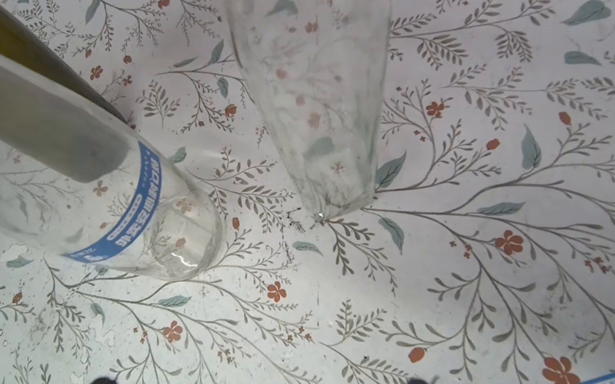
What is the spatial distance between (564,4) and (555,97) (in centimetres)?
8.1

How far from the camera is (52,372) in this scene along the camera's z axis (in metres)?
0.28

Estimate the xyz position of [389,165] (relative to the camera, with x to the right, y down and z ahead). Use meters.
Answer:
(0.062, -0.019, 0.299)

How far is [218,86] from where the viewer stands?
0.35m

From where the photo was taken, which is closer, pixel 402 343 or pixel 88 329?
pixel 402 343

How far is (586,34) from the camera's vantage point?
0.31 m

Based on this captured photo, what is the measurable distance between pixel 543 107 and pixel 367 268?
0.17 m

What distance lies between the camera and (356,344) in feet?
0.85

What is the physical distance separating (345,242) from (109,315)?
0.677ft

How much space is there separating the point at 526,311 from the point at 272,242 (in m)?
0.18

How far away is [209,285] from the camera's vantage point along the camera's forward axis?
0.29 metres

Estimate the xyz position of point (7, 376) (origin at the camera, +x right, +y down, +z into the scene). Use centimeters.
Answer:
(-26.3, 15.1, 28.4)

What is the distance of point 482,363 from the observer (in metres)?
0.25

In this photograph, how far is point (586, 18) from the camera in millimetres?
316

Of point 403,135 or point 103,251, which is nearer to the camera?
point 103,251

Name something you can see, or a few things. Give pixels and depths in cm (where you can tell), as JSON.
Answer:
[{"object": "clear glass bottle", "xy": [162, 238]}, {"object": "blue label", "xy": [132, 206], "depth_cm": 18.0}]

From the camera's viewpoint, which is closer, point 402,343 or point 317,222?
point 402,343

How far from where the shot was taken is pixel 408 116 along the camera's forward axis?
31.0cm
